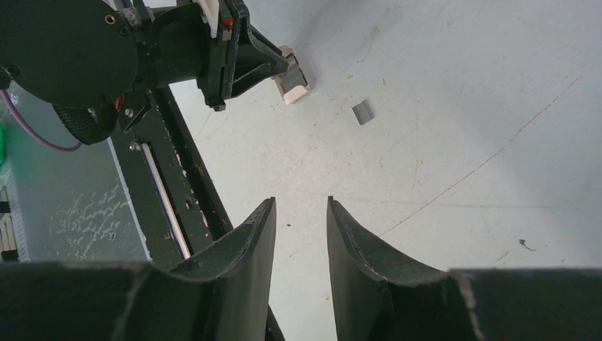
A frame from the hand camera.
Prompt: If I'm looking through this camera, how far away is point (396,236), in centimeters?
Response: 28.8 cm from the camera.

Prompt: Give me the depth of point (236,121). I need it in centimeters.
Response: It's roughly 39.4 cm from the lens.

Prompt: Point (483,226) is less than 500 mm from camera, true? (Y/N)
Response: Y

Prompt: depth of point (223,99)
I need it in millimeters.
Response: That's 283 mm.

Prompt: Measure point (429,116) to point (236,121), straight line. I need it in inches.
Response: Close to 9.1 in.

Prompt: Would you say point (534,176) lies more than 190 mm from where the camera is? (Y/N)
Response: Y

